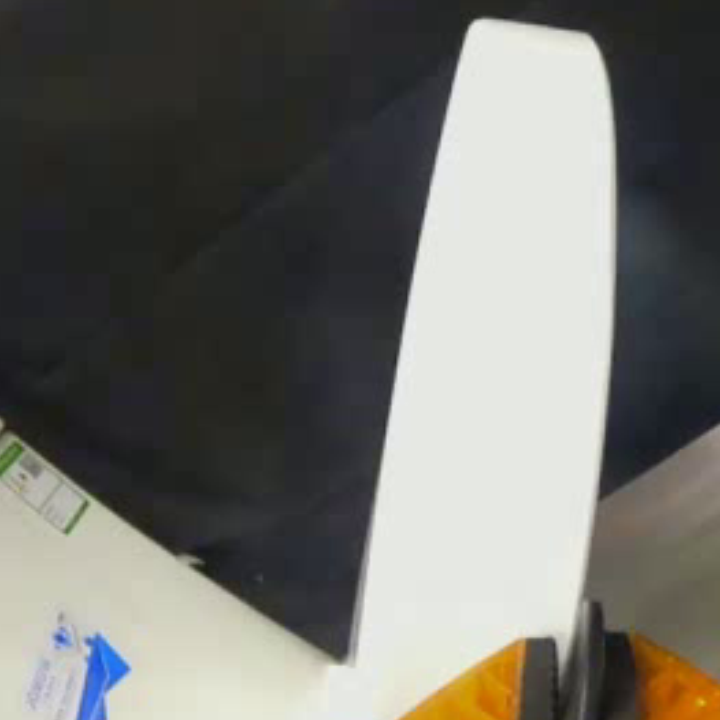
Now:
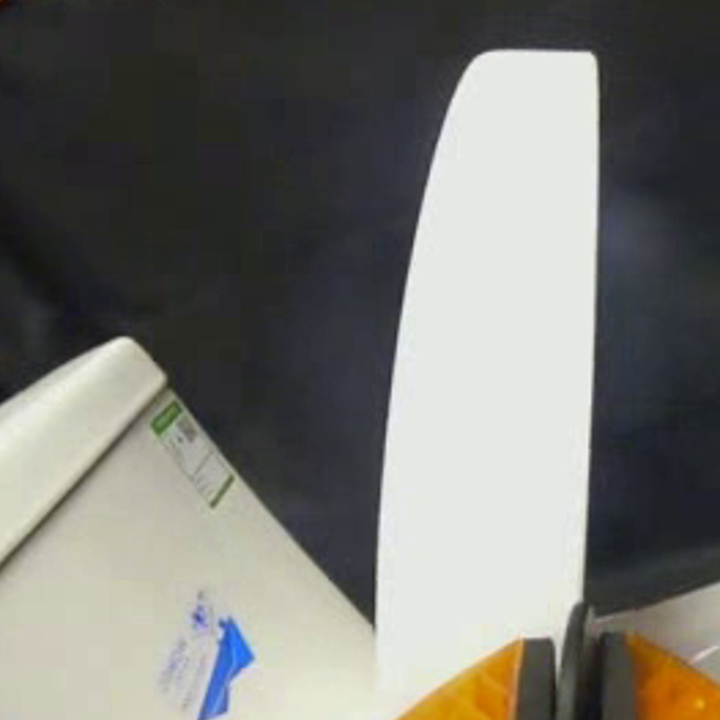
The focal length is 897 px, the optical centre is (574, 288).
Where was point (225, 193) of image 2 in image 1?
[85, 232]
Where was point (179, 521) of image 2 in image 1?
[29, 550]
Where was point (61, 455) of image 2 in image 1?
out of view
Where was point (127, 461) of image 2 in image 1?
out of view
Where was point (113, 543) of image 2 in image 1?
out of view
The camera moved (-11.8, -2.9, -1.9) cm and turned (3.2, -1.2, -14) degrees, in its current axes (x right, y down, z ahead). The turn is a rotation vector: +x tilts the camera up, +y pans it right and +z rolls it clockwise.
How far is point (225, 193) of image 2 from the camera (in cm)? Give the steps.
Same point in image 1: (85, 232)
Lens distortion: too large to triangulate
Estimated depth ~ 95.4 cm
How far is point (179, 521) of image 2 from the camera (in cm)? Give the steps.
Same point in image 1: (29, 550)
Lens distortion: too large to triangulate
Estimated depth ~ 43.0 cm
